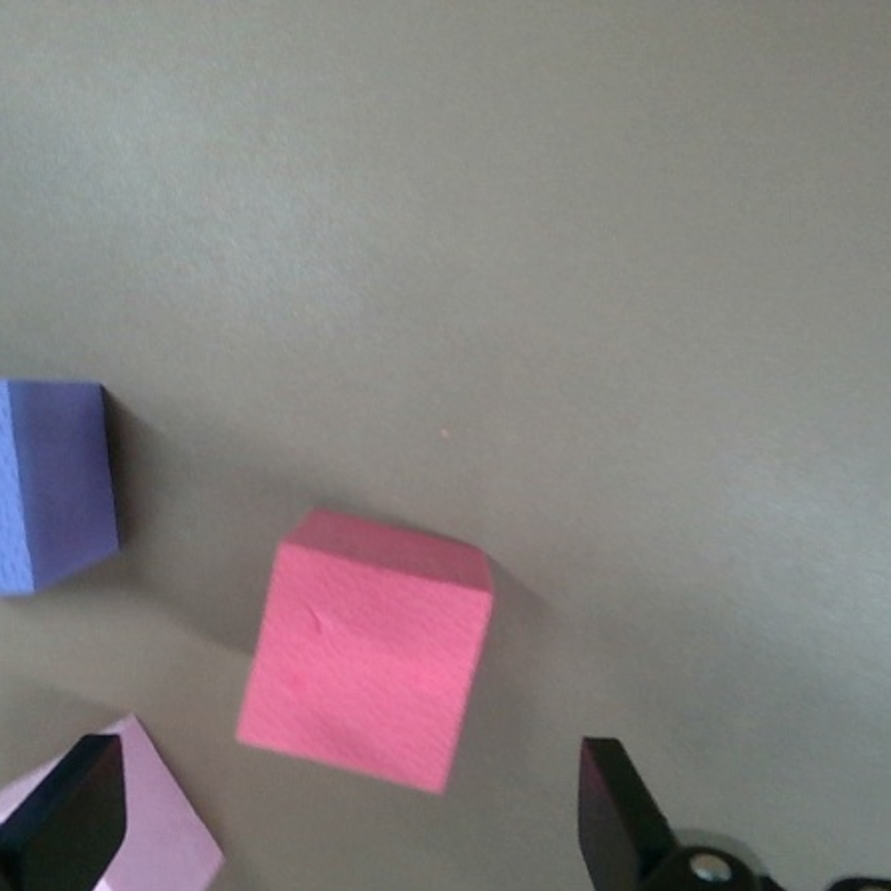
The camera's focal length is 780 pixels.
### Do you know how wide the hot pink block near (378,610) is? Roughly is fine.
2 inches.

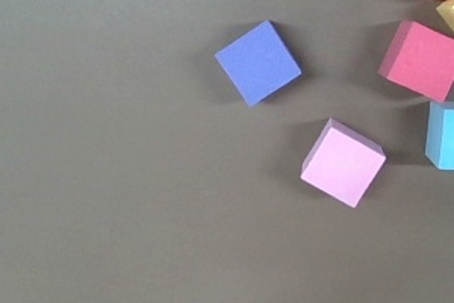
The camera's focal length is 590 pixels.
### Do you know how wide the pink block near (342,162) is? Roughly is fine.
3 inches.

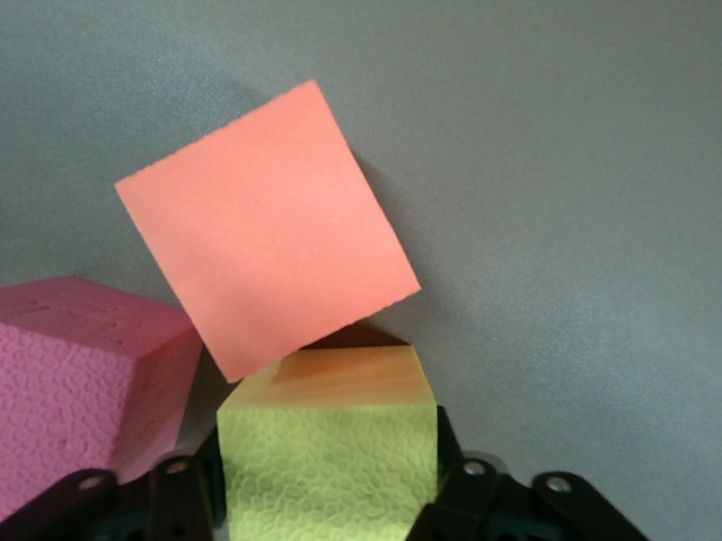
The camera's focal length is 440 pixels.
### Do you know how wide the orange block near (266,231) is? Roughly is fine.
2 inches.

